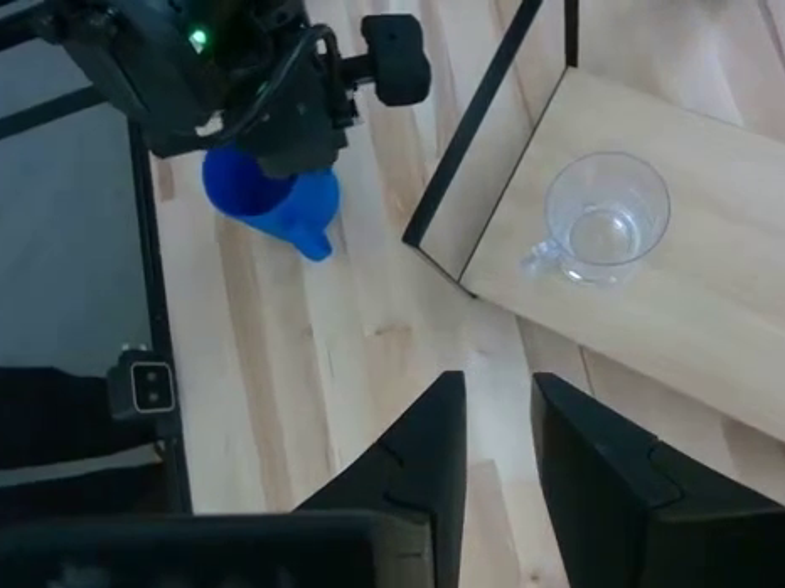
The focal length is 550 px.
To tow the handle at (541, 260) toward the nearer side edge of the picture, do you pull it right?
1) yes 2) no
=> 1
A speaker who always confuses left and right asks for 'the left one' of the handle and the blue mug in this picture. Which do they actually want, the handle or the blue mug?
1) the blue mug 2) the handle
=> 2
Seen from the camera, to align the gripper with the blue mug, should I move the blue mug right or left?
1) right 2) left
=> 1
